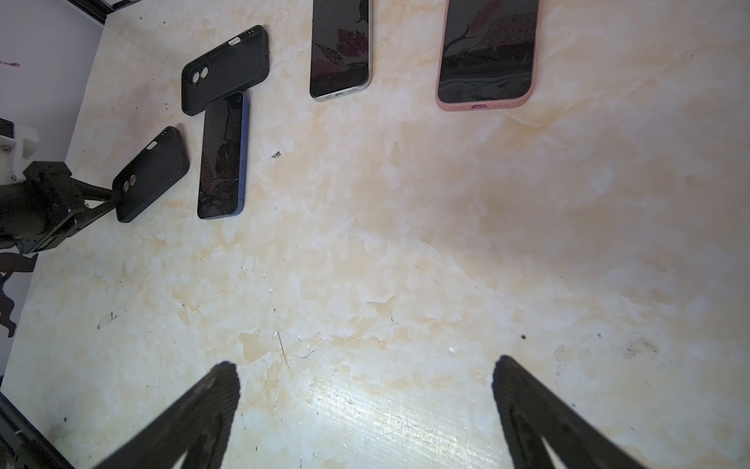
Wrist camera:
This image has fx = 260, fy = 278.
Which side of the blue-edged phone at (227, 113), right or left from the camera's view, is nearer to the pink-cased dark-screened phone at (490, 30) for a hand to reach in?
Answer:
right
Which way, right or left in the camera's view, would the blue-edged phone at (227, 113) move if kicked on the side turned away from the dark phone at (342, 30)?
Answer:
right
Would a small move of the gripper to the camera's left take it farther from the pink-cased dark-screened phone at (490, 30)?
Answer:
yes
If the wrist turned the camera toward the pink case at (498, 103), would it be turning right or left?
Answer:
right
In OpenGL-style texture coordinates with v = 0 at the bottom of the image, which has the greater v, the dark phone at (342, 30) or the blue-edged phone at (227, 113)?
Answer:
the dark phone
